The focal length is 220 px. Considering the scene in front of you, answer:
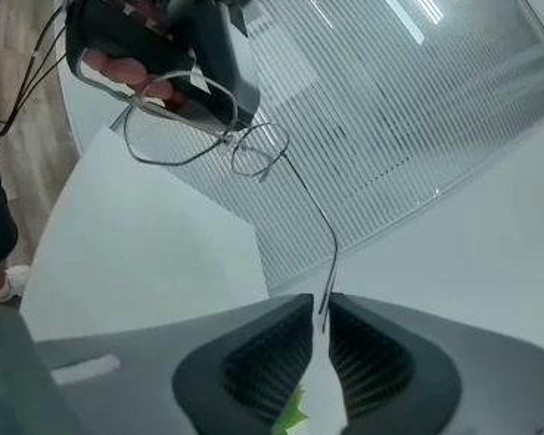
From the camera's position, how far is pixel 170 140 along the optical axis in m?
0.865

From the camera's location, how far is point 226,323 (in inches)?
3.06

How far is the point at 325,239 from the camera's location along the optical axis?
0.798 meters

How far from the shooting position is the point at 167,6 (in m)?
0.120

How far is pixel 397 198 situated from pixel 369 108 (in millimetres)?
333

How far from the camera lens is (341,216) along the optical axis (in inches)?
29.98

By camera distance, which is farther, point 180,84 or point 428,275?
point 428,275

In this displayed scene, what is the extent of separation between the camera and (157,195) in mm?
553

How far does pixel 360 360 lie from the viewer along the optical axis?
0.266 feet

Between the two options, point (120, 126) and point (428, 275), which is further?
point (120, 126)

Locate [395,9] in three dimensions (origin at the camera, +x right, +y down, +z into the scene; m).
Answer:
(0.405, -0.733, 0.496)

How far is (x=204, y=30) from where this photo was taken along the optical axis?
0.381 feet

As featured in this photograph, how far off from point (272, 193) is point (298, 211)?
0.378 feet

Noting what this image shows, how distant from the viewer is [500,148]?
0.524 m

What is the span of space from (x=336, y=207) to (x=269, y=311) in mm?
710

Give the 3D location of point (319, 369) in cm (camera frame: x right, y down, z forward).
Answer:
(13.1, 49.6, 65.5)

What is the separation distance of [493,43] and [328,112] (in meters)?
0.740

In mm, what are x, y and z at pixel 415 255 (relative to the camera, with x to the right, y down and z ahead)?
(459, 140, 635)

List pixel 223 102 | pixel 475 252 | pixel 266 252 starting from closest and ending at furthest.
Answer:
pixel 223 102 → pixel 475 252 → pixel 266 252

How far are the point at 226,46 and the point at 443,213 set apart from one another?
78.9cm

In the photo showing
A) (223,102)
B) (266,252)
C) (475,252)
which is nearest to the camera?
(223,102)

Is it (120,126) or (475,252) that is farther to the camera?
(120,126)

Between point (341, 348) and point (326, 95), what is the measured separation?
751 mm
